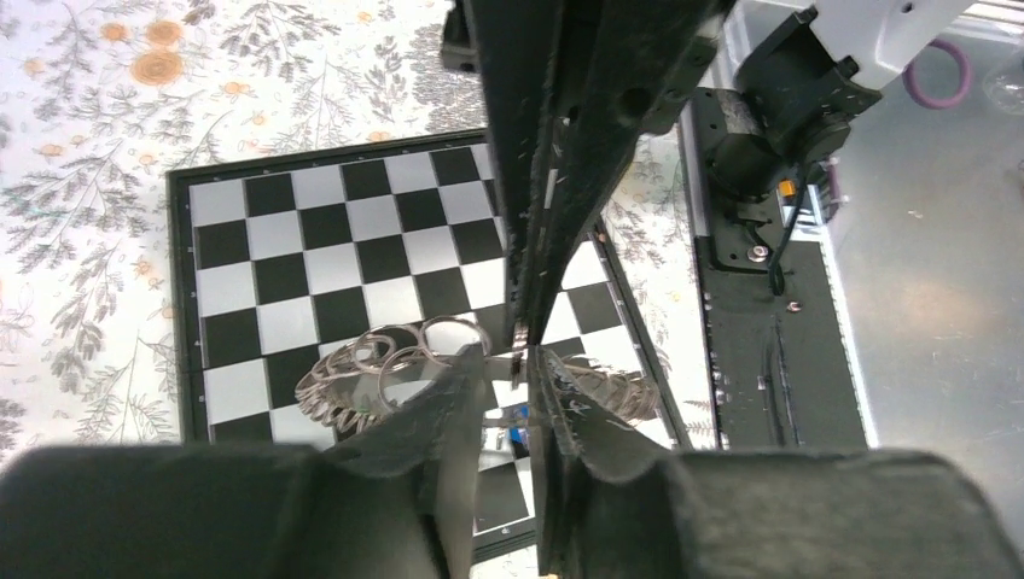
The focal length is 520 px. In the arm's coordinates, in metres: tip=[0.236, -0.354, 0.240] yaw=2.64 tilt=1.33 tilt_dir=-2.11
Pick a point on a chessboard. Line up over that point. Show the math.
Chessboard: pixel (339, 241)
Going straight down, the gripper lands at: (468, 466)
Offset right in the image ≈ -0.100 m
Offset up in the image ≈ 0.151 m
Image right, in the arm's axes = (cos(yaw), sin(yaw)) = (cos(2.64), sin(2.64)) = (-0.877, 0.481)
Image up, in the arm's axes = (-sin(yaw), cos(yaw)) = (-0.481, -0.877)
Move = offset right × image right + offset up × image up = -0.100 × (-0.877, 0.481) + 0.151 × (-0.481, -0.877) = (0.015, -0.181) m
New position = tip + move = (0.236, -0.354) + (0.015, -0.181) = (0.251, -0.535) m
Length of the move = √(0.015² + (-0.181)²) = 0.182 m
Lined up before moving (within 0.02 m)? 0.182 ≥ 0.02, so no
